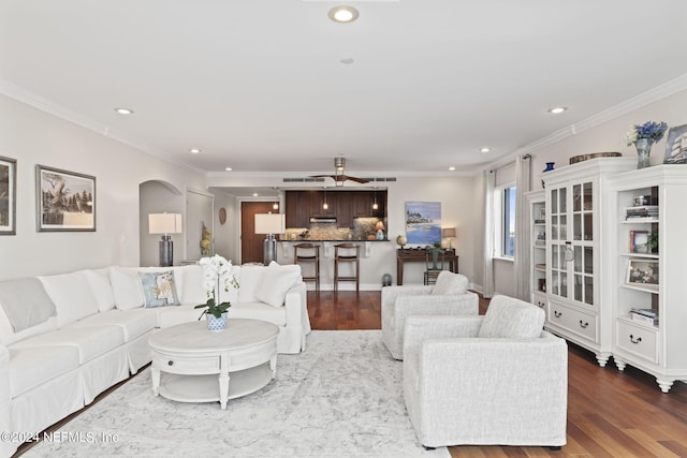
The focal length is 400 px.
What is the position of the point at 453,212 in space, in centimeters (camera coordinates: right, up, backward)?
(234, 34, -849)

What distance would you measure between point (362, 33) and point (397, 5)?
0.35 meters

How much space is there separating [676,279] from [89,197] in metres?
5.64

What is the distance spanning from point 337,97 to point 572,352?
3.55 metres

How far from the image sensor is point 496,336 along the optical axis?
2.64m

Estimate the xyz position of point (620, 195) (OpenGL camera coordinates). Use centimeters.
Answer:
(255, 31, -367)

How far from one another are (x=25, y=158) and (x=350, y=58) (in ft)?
9.95

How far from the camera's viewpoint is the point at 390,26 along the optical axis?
7.86 feet

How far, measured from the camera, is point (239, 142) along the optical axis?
5496 millimetres

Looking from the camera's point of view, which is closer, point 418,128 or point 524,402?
point 524,402

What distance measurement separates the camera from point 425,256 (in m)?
7.99

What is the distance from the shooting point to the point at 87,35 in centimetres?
250

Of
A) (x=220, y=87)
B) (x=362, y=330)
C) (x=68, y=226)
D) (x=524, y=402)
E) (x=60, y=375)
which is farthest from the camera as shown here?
(x=362, y=330)

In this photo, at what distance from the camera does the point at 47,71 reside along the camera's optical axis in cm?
306

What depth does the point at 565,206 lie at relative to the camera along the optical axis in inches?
170

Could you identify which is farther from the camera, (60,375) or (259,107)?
(259,107)

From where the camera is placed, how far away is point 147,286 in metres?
4.33

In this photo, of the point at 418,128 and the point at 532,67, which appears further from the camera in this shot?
the point at 418,128

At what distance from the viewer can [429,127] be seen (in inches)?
187

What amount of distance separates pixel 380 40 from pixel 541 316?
201 centimetres

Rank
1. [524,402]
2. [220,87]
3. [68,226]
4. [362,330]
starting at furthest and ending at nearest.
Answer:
1. [362,330]
2. [68,226]
3. [220,87]
4. [524,402]

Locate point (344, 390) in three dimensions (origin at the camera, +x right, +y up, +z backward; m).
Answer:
(0.00, -1.28, -3.16)

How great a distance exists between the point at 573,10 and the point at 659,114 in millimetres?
2045
